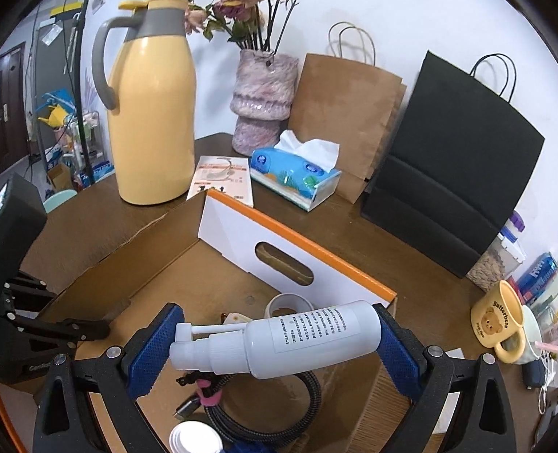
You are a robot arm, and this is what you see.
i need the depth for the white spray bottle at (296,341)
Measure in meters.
0.08
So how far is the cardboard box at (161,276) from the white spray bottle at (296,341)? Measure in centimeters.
19
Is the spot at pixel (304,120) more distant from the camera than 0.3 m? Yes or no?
Yes.
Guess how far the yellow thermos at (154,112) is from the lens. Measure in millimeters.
218
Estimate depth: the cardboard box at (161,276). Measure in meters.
0.21
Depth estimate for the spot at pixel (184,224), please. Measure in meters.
0.22
